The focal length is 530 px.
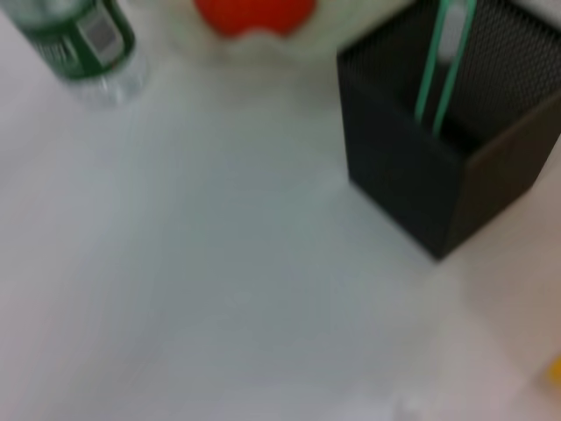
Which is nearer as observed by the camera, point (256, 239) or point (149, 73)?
point (256, 239)

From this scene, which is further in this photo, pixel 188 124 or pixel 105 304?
pixel 188 124

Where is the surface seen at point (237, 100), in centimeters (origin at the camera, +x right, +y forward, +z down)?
(-3.1, 33.5, -7.0)

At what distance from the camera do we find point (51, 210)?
31.7 cm

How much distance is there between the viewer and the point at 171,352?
0.882 ft

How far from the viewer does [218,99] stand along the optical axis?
337 mm

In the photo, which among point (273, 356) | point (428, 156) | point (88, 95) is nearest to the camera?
point (428, 156)

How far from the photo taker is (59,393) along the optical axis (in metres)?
0.27

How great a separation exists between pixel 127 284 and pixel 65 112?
135 mm

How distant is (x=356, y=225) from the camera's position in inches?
11.20

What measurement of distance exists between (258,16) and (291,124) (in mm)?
78

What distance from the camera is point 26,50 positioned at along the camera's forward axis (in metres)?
0.38

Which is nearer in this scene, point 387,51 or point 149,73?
point 387,51

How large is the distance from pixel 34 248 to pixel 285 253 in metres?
0.15

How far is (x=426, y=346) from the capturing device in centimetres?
25.2

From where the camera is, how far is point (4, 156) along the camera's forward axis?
341 mm

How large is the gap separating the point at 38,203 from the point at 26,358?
9.3cm

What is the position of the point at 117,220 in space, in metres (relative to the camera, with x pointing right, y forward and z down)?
(-0.097, 0.308, 0.005)

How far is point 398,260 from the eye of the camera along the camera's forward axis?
0.894 ft

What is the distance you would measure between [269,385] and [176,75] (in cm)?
20.8

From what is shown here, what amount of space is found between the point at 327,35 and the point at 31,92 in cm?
20.2

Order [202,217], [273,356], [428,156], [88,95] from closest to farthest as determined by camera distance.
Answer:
[428,156] → [273,356] → [202,217] → [88,95]

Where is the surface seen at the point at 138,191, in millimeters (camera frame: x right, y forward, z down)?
(-88, 315, -12)
